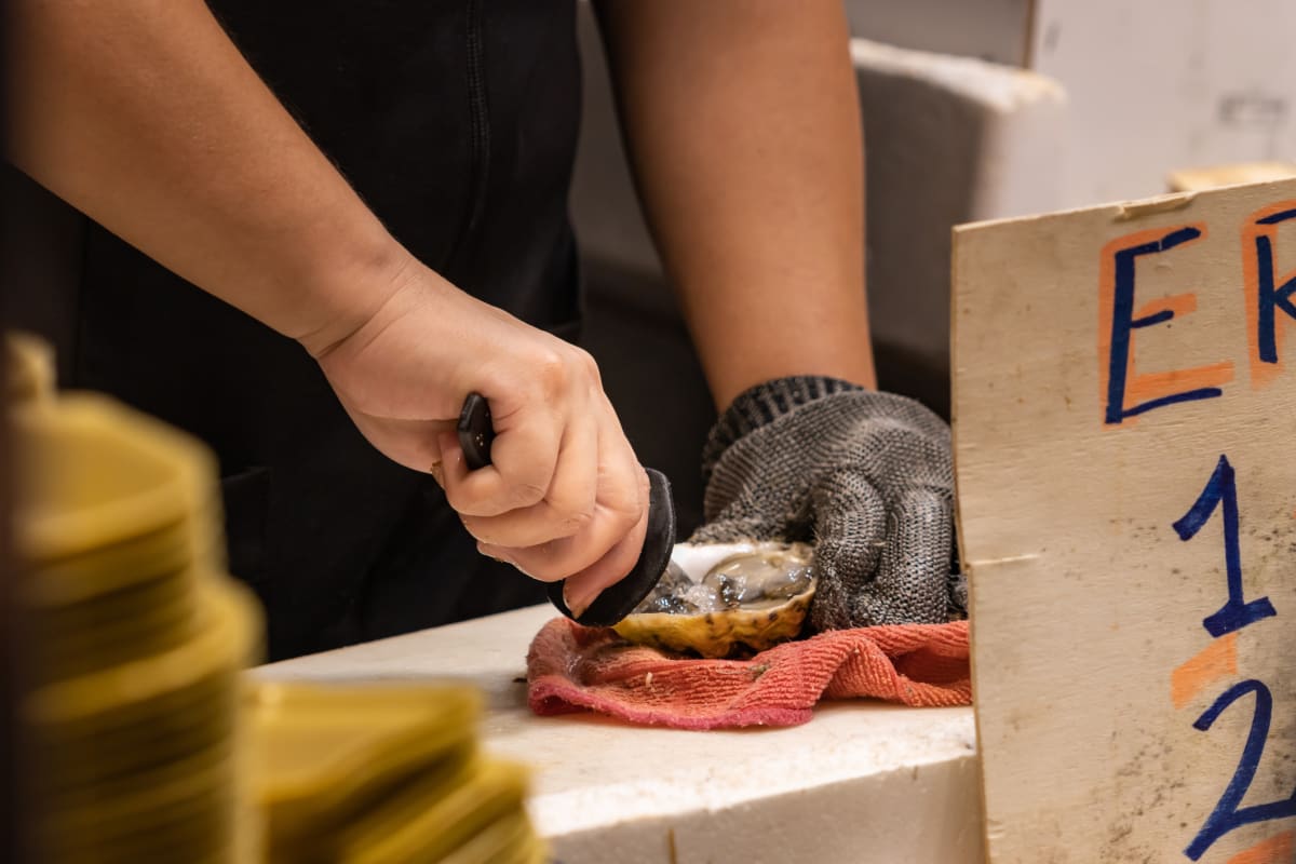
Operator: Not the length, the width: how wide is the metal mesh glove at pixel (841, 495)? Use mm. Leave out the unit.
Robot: 125
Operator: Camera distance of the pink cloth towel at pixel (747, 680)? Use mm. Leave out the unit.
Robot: 950
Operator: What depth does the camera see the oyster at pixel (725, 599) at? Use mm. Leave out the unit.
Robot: 1032
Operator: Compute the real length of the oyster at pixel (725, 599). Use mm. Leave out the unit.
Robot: 101
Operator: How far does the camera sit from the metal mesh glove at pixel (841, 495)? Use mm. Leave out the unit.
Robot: 1071
